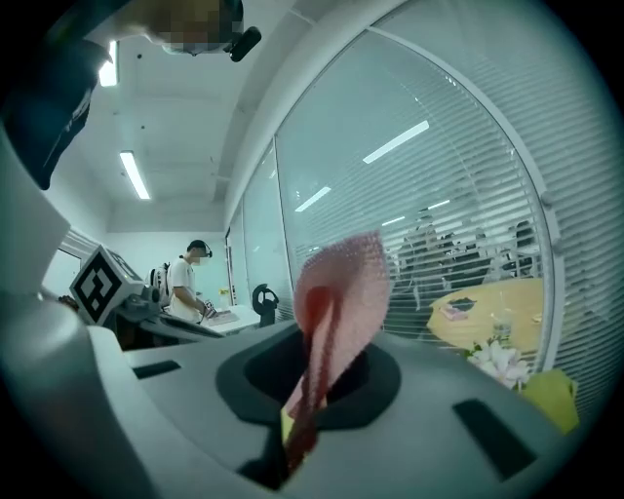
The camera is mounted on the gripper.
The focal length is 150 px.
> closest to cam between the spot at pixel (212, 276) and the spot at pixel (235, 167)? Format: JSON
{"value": "spot at pixel (235, 167)"}
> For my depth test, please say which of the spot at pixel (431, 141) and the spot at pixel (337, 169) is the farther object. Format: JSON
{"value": "spot at pixel (337, 169)"}
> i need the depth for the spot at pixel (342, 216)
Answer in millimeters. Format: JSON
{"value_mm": 577}
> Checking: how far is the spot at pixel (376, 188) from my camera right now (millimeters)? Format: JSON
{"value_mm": 455}
